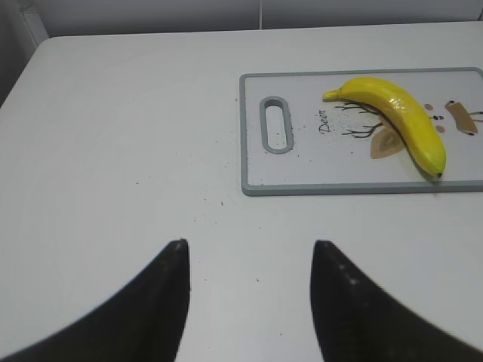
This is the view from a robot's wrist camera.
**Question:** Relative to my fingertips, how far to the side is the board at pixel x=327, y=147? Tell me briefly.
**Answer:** Should be 10.0 centimetres right.

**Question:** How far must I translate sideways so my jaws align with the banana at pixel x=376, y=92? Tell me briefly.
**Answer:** Just about 16.8 centimetres right.

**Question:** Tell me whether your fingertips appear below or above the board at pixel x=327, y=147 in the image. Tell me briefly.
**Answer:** In the image, the fingertips are below the board at pixel x=327, y=147.

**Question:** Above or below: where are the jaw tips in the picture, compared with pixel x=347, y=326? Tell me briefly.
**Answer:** The jaw tips appear above pixel x=347, y=326 in the picture.

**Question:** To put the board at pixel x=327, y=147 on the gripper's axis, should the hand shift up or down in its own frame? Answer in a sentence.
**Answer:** It's down in the gripper's frame.

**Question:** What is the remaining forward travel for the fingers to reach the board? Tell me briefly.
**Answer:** Approx. 33.8 centimetres.

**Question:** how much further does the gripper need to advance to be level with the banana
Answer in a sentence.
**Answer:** I'd say 38.8 centimetres.

